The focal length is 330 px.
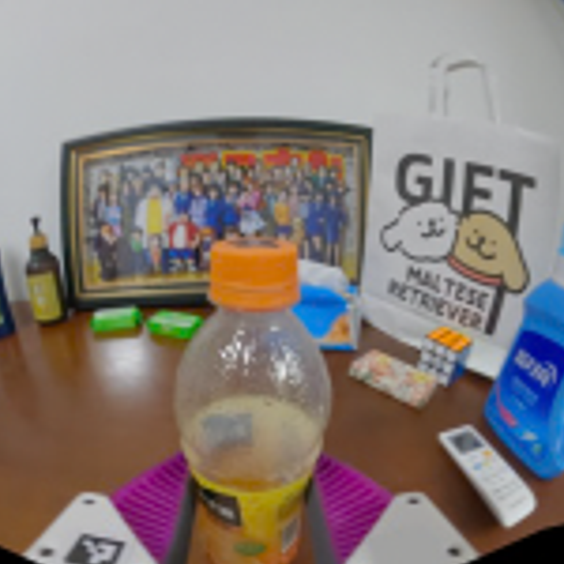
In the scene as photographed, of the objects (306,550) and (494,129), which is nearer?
(306,550)

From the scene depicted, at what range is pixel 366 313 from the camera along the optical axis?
0.540m

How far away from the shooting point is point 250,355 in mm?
89

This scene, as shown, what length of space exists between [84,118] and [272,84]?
403mm

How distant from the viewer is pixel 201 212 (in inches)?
22.88

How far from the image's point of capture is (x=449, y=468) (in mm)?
241

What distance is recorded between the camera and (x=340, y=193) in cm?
61.5

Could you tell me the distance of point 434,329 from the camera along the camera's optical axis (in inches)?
17.21

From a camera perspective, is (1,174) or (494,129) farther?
(1,174)

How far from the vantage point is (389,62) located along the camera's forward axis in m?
0.601

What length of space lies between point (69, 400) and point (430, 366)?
45.5 centimetres

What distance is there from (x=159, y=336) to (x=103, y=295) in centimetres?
18.5

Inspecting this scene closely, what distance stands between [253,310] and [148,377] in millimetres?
343

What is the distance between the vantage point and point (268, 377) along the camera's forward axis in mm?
88

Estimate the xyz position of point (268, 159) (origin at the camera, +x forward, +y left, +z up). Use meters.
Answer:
(0.587, 0.021, 0.230)

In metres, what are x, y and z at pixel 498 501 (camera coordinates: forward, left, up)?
(0.176, -0.187, -0.170)

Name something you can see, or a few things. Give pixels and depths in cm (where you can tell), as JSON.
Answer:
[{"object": "blue jug", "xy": [554, 366]}, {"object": "remote", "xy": [483, 471], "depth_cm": 21.6}, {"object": "gift bag", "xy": [456, 227], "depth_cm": 40.0}, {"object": "bottle", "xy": [257, 415], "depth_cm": 8.6}]
